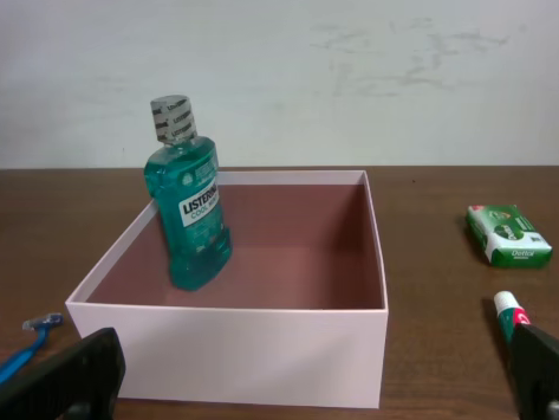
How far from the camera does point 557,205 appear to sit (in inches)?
18.68

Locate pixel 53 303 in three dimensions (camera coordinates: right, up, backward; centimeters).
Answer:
(-21.5, -8.9, -38.1)

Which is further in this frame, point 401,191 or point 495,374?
point 401,191

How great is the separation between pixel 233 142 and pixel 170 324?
44.3 centimetres

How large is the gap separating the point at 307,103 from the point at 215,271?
0.32 metres

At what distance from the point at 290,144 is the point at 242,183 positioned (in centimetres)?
25.3

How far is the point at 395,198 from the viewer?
51.9 centimetres

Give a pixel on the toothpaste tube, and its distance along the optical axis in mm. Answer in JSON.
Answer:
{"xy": [506, 307], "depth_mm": 299}

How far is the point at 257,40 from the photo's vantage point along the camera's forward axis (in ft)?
1.81

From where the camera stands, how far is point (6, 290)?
15.94 inches

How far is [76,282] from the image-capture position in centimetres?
40.7

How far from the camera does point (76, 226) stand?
0.51 meters

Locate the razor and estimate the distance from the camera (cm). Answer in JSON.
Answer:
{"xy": [21, 357], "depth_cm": 31.8}

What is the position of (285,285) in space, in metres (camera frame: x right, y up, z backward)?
(0.007, -0.074, -0.376)

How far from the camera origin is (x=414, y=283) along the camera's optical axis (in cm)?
36.4

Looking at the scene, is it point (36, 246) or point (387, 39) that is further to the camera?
point (387, 39)

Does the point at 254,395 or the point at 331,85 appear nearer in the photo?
the point at 254,395

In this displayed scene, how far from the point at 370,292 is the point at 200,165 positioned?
17.6cm

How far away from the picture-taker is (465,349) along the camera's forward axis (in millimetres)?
292
